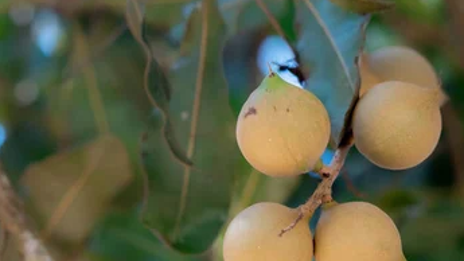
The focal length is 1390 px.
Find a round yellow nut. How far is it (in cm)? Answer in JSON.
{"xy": [283, 128], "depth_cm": 42.2}
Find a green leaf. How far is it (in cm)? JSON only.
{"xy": [205, 141], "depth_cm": 53.4}
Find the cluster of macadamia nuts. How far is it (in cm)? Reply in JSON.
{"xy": [301, 147], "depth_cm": 42.3}
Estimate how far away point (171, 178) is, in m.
0.525
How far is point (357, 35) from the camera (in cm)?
48.4
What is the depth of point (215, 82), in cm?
54.6
